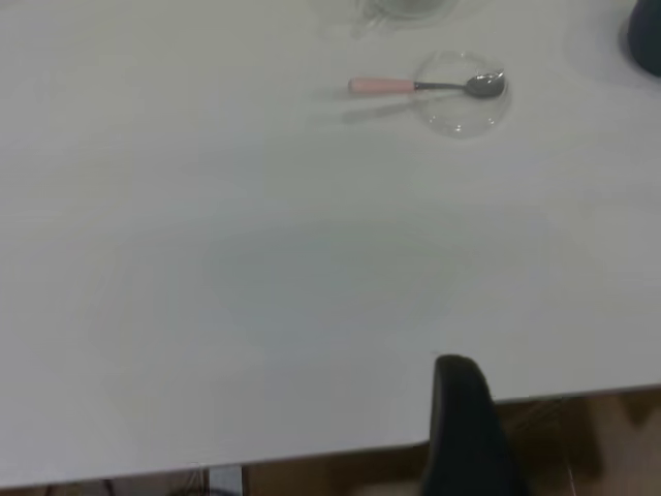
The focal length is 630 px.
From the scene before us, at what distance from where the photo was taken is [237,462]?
1.492 ft

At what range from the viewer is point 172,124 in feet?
1.839

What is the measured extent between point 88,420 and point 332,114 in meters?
0.318

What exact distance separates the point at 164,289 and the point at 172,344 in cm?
4.6

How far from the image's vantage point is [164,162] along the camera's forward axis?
546 mm

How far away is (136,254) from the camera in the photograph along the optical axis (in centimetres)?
51.3

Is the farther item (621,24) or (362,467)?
(362,467)

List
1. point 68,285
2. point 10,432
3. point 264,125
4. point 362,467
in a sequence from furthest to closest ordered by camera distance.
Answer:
point 362,467 → point 264,125 → point 68,285 → point 10,432

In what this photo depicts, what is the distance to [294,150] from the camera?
1.802 ft

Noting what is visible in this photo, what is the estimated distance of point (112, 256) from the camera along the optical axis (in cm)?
51.3

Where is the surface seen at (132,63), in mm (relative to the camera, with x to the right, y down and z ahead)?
(-188, -177, 586)

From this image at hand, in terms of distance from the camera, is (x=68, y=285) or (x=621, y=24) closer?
(x=68, y=285)

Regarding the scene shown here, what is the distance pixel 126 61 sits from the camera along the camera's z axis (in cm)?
58.7

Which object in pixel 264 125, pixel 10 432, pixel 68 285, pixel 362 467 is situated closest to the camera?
pixel 10 432

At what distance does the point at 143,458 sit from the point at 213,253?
162 mm

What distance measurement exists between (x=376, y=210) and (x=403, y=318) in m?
0.096

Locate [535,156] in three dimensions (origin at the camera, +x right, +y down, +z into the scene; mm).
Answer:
(169, -85, 543)

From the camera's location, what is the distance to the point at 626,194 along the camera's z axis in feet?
1.733

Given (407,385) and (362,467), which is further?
(362,467)

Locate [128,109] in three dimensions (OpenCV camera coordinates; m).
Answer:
(-0.186, -0.131, 0.567)

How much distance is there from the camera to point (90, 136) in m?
0.556

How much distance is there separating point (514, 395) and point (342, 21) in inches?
14.69

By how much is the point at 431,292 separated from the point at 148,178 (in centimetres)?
25.7
